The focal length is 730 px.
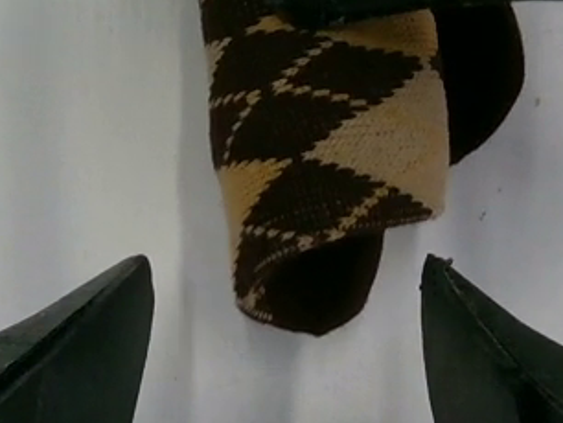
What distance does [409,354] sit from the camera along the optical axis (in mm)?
225

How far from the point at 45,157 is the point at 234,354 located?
7.7 cm

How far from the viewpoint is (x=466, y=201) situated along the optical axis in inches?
8.75

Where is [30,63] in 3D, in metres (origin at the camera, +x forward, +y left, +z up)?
(0.189, 0.065, 0.039)

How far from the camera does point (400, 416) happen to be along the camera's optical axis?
8.98 inches

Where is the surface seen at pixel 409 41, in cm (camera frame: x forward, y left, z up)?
(16.2, -2.9, 3.9)

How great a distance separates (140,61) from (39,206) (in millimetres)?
47

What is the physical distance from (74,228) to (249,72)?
0.07 meters

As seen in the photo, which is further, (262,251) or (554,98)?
(554,98)

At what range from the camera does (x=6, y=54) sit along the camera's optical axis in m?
0.19

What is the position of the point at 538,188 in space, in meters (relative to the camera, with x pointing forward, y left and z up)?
(0.227, -0.082, 0.007)

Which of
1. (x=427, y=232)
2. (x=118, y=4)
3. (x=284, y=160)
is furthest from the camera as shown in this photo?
(x=427, y=232)

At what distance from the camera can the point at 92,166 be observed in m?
0.20

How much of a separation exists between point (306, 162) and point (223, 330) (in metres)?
0.07

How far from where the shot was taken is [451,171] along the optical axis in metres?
0.22

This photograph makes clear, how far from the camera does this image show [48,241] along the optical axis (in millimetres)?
197

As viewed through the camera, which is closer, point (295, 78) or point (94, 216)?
point (295, 78)

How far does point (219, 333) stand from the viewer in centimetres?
21.1

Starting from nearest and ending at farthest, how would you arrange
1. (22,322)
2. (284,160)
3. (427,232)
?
(22,322)
(284,160)
(427,232)

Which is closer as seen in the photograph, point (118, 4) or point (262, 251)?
point (262, 251)

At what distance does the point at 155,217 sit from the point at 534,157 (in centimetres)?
11.9

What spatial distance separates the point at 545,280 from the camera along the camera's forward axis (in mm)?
233

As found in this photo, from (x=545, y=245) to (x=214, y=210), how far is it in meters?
0.11
